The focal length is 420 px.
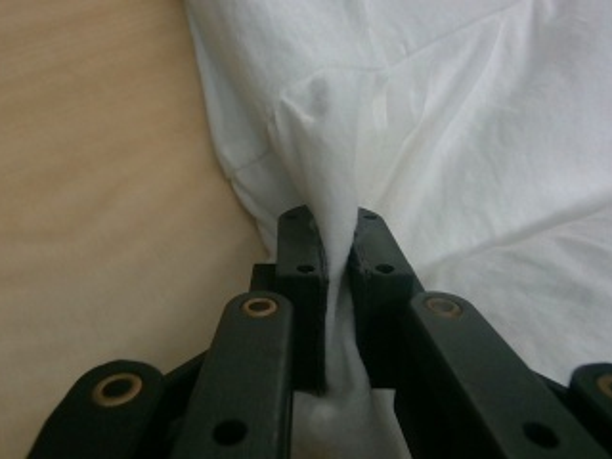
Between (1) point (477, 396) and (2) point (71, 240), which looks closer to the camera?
(1) point (477, 396)

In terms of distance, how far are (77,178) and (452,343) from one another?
116mm

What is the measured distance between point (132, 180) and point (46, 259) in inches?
1.31

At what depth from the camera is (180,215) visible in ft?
0.410

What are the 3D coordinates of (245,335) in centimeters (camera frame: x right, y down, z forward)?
(-0.9, 1.7, 6.4)

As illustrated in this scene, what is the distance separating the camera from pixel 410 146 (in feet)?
0.436

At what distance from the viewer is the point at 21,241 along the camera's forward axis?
0.114 meters

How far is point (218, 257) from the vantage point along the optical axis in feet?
0.403

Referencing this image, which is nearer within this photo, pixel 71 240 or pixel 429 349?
pixel 429 349

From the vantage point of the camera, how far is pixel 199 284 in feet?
0.391

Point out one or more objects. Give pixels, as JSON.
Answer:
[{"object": "dress", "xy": [477, 144]}]

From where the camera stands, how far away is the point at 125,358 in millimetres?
109

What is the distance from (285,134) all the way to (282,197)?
17mm

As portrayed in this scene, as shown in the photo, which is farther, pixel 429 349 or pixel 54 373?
pixel 54 373

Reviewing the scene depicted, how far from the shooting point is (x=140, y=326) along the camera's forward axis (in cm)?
11.2

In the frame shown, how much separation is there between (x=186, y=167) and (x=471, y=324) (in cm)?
9.7

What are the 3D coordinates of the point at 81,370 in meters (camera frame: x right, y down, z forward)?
(-0.059, 0.037, 0.106)

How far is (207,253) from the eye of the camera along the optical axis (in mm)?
122
